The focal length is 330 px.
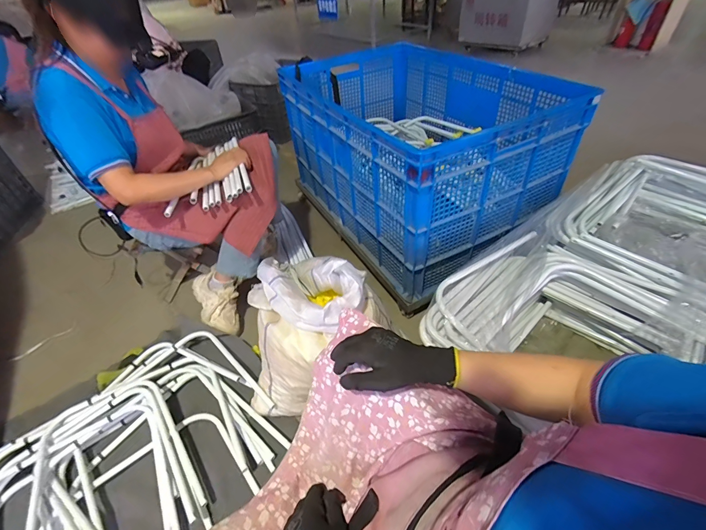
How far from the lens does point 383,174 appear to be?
38.40 inches

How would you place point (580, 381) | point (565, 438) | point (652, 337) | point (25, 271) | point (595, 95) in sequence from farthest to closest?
point (25, 271) > point (595, 95) > point (652, 337) > point (580, 381) > point (565, 438)

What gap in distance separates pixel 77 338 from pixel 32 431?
1.143 ft

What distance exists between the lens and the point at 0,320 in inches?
53.25

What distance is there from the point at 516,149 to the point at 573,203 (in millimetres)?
349

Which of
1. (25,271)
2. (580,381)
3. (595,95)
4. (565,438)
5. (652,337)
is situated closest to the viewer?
(565,438)

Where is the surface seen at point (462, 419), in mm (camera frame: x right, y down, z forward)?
(150, 212, 456)

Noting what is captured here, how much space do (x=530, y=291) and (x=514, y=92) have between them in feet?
2.91

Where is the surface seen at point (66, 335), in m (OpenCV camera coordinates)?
(-1.045, 0.256, 1.212)

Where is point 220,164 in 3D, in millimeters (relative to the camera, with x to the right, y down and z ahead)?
(-412, -312, 1032)

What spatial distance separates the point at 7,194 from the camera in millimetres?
1907

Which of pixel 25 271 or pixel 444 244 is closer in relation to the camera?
pixel 444 244

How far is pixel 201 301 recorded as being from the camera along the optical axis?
3.967 feet

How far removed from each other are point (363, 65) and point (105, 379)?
5.783 feet

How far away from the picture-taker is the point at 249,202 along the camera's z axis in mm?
1017

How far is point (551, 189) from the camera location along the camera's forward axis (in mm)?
1183

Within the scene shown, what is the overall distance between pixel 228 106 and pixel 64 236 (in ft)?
3.70

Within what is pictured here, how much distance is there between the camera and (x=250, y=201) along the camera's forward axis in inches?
40.05

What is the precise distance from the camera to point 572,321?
3.141ft

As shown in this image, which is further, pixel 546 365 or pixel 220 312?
pixel 220 312

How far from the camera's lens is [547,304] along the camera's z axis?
95.4 cm

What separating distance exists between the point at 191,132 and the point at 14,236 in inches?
43.94

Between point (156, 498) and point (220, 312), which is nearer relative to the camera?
point (156, 498)
